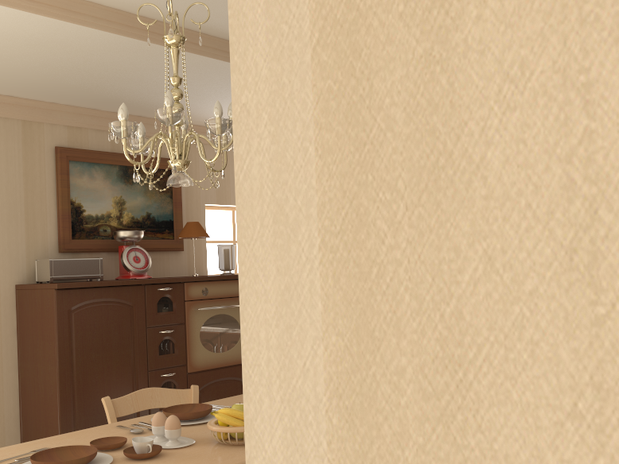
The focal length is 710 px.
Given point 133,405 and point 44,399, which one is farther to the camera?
point 44,399

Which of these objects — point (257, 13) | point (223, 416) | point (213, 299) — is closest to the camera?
point (257, 13)

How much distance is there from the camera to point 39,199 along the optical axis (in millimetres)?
4491

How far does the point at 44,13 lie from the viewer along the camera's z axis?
3.05 m

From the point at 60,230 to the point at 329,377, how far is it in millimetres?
4547

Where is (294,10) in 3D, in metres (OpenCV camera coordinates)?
(-0.01, -0.10, 0.31)

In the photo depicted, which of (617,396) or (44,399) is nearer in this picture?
(617,396)

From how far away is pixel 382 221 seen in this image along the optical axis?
276 mm

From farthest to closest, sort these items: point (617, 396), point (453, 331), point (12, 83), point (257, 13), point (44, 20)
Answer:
point (12, 83), point (44, 20), point (257, 13), point (453, 331), point (617, 396)

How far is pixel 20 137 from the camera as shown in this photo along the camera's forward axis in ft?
14.5

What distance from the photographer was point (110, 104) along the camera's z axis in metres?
4.66

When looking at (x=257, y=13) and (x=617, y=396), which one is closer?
(x=617, y=396)

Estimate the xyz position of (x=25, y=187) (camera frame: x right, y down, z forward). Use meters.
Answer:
(-1.77, -0.28, 4.43)

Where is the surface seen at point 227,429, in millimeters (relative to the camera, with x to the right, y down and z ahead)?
(-278, 675, 2391)

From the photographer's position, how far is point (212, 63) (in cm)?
384

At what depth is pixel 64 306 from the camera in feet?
13.3

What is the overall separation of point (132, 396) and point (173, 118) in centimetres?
146

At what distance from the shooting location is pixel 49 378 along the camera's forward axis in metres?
4.05

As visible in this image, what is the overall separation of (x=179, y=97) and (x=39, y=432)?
8.18 ft

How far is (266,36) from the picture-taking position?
1.05 ft

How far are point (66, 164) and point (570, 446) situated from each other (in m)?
4.70

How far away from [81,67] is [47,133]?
92 cm

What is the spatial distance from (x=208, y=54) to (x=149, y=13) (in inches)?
17.1
